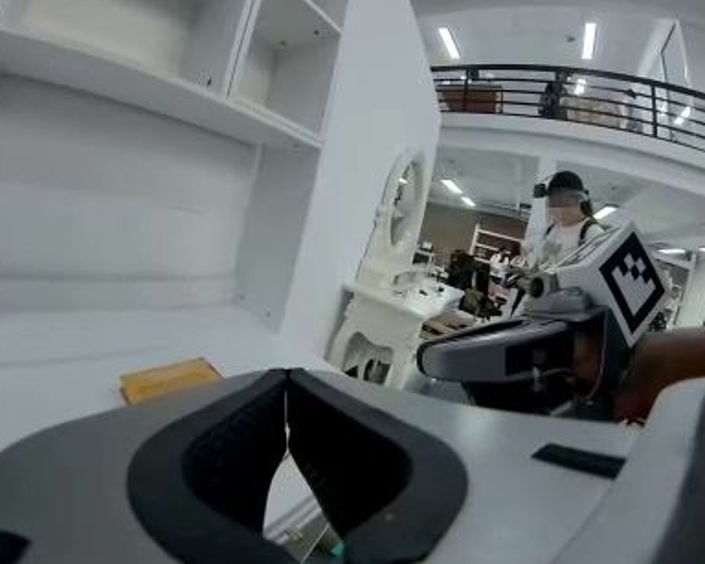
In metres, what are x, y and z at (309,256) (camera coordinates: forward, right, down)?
(1.120, -0.173, -0.103)

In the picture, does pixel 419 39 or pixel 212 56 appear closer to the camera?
pixel 212 56

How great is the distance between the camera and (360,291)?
4.749 ft

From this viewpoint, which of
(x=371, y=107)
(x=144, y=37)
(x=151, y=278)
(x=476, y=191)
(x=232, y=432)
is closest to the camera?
(x=232, y=432)

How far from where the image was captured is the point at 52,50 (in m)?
0.149

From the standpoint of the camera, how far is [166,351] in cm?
48.8

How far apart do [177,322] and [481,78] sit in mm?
4897

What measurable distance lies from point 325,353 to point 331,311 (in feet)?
0.891

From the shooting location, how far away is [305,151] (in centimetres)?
66.1

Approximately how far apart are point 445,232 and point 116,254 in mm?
6304

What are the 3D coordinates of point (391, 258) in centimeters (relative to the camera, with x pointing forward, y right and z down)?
(174.7, 24.5, -14.4)

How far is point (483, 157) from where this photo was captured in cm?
393.9

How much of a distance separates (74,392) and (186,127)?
630 mm

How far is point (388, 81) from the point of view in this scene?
1222 millimetres

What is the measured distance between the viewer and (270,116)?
0.479 m

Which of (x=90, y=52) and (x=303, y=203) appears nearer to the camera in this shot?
(x=90, y=52)

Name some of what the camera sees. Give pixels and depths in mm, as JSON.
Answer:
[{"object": "book", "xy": [171, 379], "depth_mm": 391}]

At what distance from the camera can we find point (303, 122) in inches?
25.13
